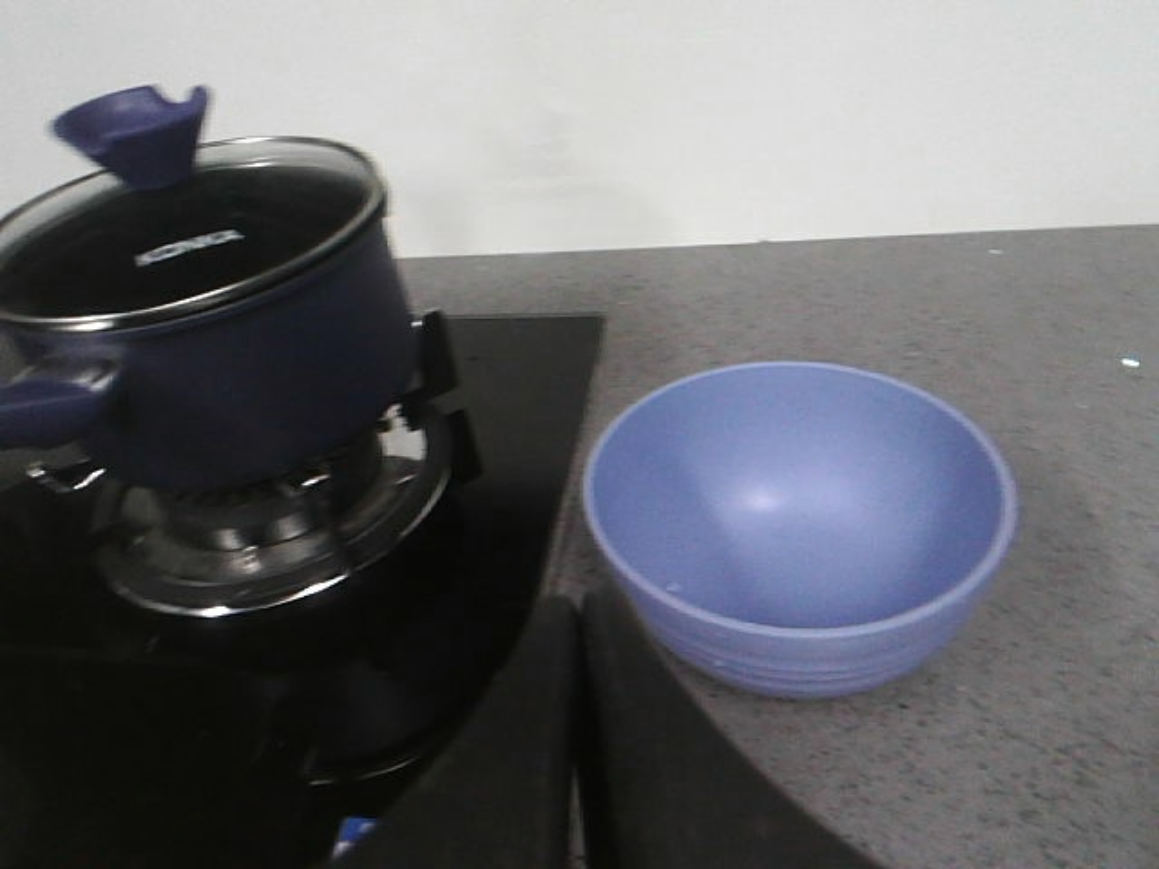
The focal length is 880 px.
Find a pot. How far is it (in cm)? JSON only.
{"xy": [256, 364], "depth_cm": 33.9}
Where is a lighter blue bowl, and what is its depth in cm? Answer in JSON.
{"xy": [795, 516], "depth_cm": 39.3}
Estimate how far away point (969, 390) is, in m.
0.469
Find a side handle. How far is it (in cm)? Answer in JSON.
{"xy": [38, 410], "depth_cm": 29.8}
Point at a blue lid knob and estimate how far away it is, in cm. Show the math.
Location: (129, 131)
Opposite edges: (130, 89), (130, 187)
Apparent size = 187 − 89 = 98 px
Physical size ≈ 4.0 cm
Distance from the camera = focal length × physical size ÷ apparent size = 880 × 4.0 ÷ 98 = 35.9 cm
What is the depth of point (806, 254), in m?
0.606
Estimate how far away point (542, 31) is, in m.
0.568
